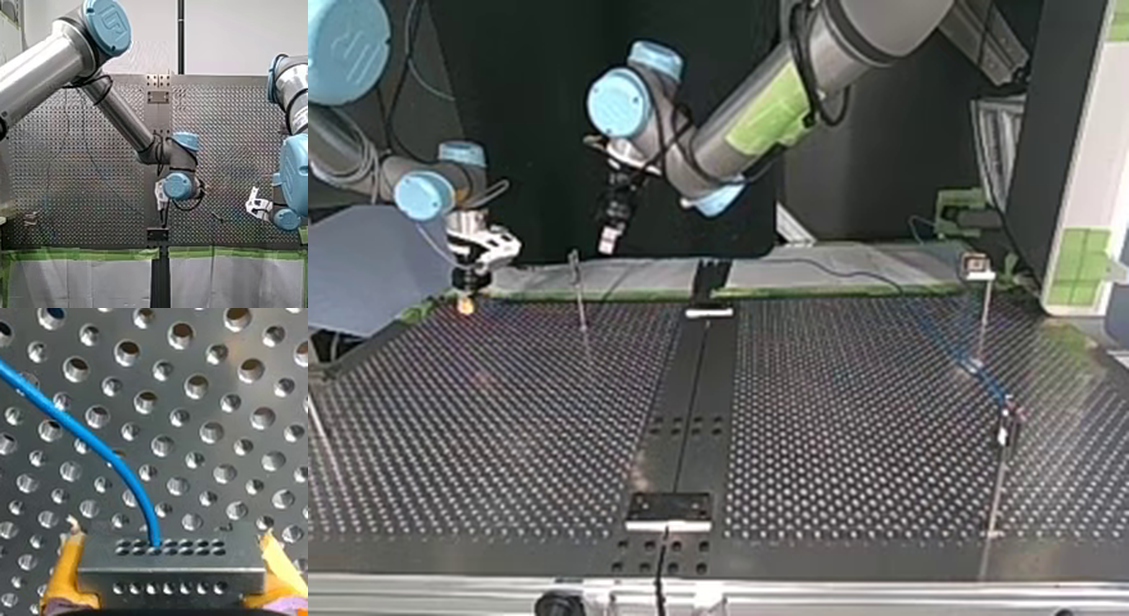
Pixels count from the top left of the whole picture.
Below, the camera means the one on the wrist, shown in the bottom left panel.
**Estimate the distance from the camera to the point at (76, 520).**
22.8 cm.

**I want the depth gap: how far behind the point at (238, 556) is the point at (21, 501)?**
11.0 cm.

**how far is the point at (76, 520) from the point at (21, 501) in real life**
2.5 cm.

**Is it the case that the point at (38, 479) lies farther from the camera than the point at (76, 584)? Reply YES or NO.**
YES.

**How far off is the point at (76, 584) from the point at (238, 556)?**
3.6 cm.

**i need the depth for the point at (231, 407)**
19.8 cm.

